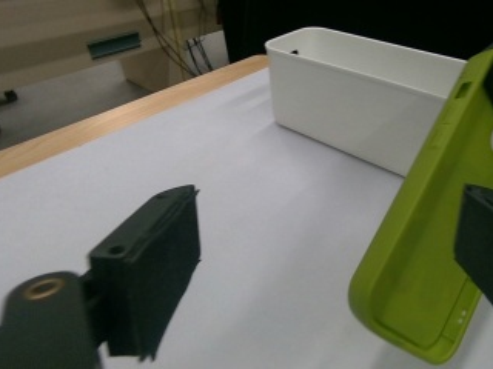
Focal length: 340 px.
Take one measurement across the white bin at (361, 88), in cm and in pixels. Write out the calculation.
Physical size ≈ 12.5 cm
Edge pixels: (328, 143), (370, 41)
Size in pixels = √((370 − 328)² + (143 − 41)²) = 110 px
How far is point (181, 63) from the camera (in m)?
1.560
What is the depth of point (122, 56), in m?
1.381
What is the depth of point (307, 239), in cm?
27.2
